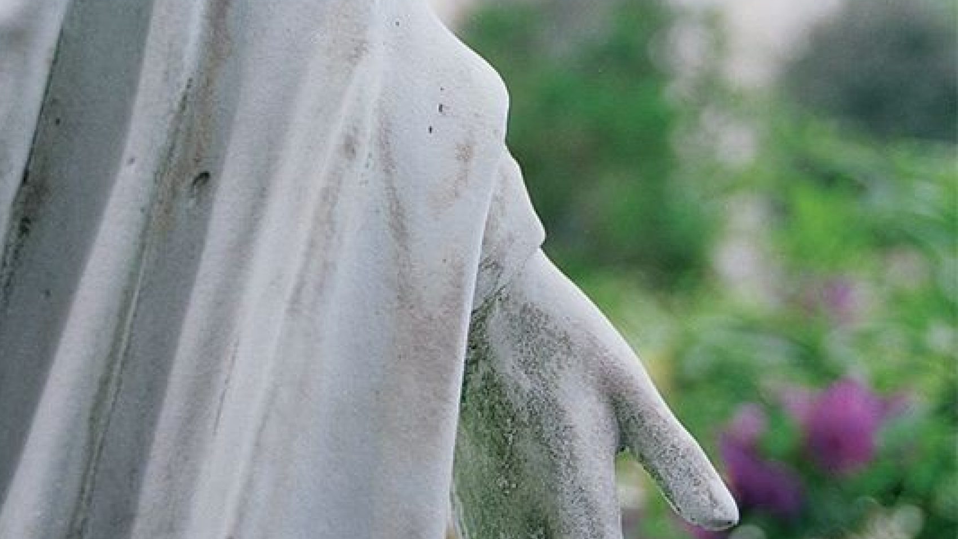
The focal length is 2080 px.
[request] For this photo, is the point at x=89, y=370 or the point at x=765, y=358 closer to the camera?
[a] the point at x=89, y=370
[b] the point at x=765, y=358
[reply] [a] the point at x=89, y=370
[request] the magenta blossom at x=841, y=423 or the point at x=551, y=512 nearer to camera
[a] the point at x=551, y=512
[b] the magenta blossom at x=841, y=423
[reply] [a] the point at x=551, y=512
[request] depth from camera for the purple flower at x=758, y=469
Round it.
[reply] 7 feet
[request] Give me the range from the camera to the point at x=683, y=466.
[a] 4 feet
[b] 6 feet
[reply] [a] 4 feet
[request] What's the 3D distance the magenta blossom at x=841, y=423 to the point at x=551, y=512?
[a] 4 feet
[b] 3 feet
[c] 2 feet
[d] 1 foot
[reply] [b] 3 feet
[request] what is distance between the point at x=683, y=466 and the purple flower at x=758, y=469
[a] 2 feet
[b] 1 foot
[c] 5 feet
[d] 3 feet
[reply] [d] 3 feet
